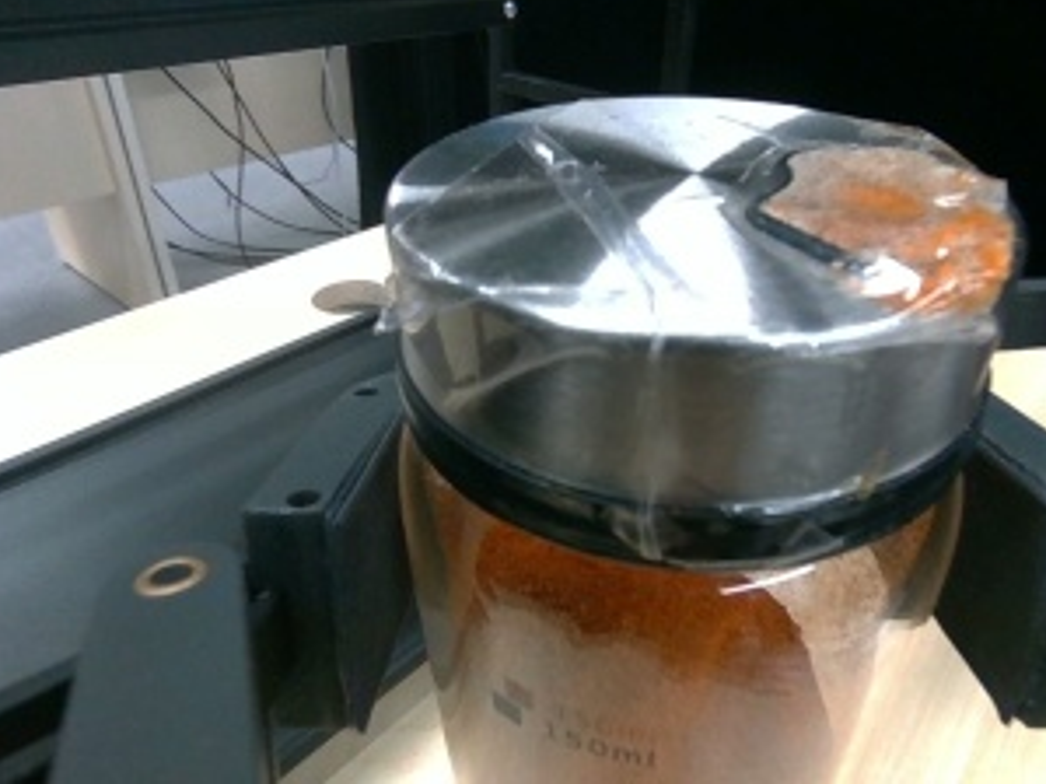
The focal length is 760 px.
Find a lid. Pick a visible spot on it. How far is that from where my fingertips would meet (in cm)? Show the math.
Where the fingertips would meet: pixel (659, 415), depth ≈ 11.4 cm
Lid: pixel (701, 271), depth ≈ 6.2 cm
Ahead = object depth − fingertip depth = 6.2 − 11.4 = -5.2 cm
Right of the fingertips ≈ -0.1 cm
Down from the fingertips ≈ -1.5 cm
Straight-line distance = √(ahead² + right² + down²) = √((-5.2)² + (-0.1)² + (-1.5)²) = 5.4 cm
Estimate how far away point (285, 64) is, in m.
1.651
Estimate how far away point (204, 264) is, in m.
1.883
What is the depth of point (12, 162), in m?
1.330
